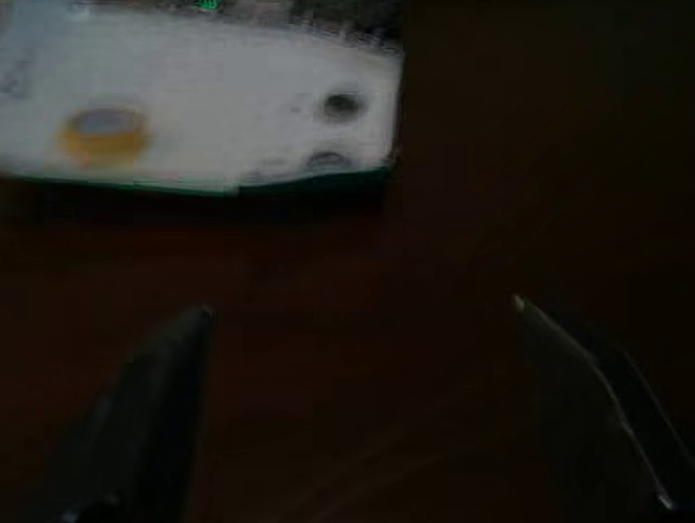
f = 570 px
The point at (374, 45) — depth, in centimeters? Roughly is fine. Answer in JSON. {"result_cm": 38}
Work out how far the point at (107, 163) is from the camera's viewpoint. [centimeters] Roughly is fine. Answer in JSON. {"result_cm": 32}
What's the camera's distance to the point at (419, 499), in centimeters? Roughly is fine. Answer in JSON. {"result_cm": 19}
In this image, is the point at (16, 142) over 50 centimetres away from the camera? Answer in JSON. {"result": false}
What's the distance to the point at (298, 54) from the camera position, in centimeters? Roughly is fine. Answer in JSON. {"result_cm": 39}
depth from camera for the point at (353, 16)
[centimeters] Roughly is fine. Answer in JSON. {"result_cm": 39}
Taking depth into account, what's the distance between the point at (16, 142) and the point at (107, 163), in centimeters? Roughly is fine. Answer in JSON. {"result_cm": 5}
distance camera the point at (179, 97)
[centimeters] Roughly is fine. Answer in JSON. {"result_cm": 37}
